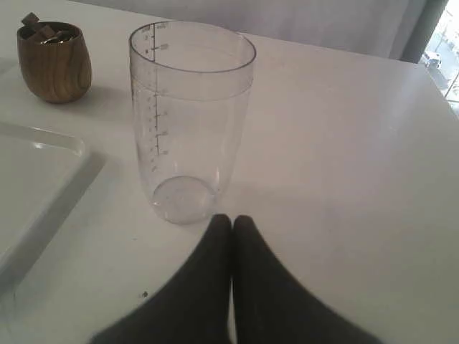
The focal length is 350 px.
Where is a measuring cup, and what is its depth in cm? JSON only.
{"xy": [188, 118], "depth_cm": 23.2}
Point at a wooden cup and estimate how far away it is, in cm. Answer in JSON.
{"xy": [54, 61], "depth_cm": 38.7}
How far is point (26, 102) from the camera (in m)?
0.43
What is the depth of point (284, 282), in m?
0.08
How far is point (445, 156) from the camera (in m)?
0.46
